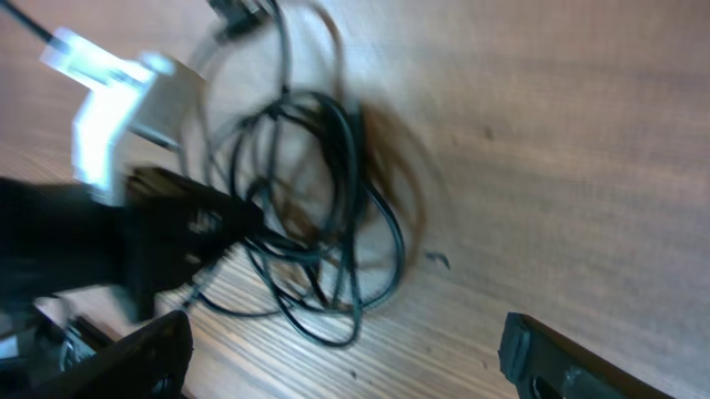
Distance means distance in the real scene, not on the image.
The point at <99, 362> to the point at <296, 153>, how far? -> 22.5 cm
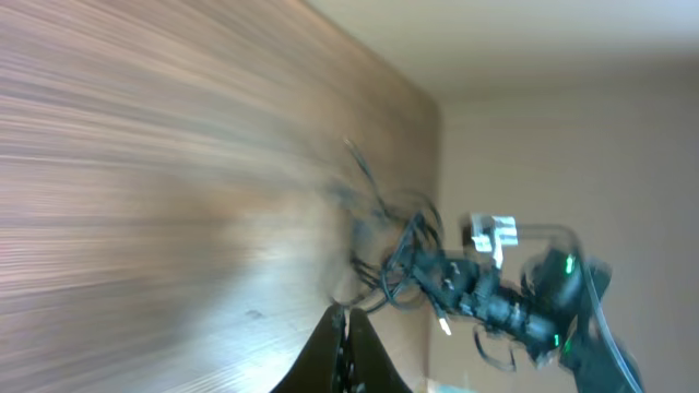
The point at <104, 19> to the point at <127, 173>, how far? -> 13.8 cm
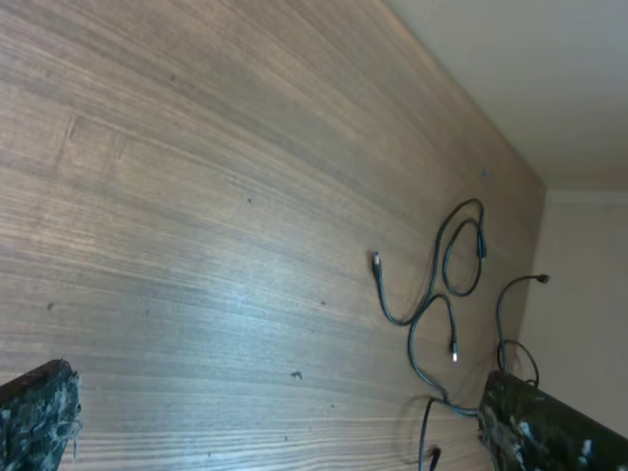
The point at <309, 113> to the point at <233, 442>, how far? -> 34.4 cm
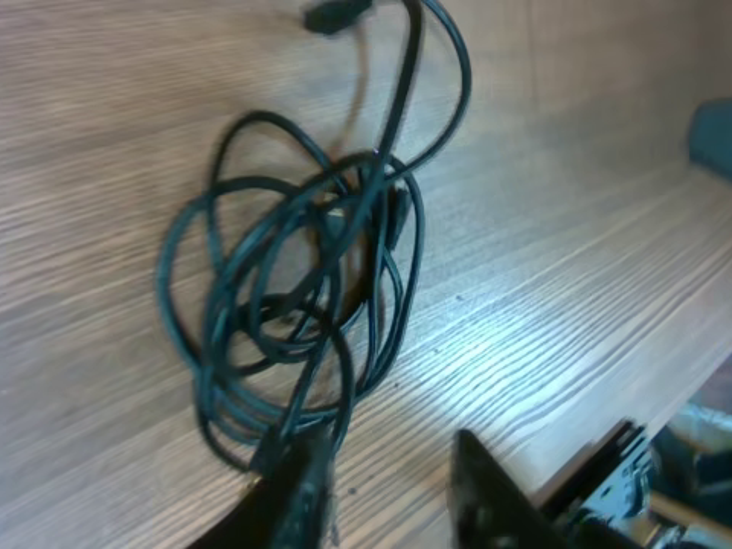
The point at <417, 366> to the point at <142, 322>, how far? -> 17.8 cm
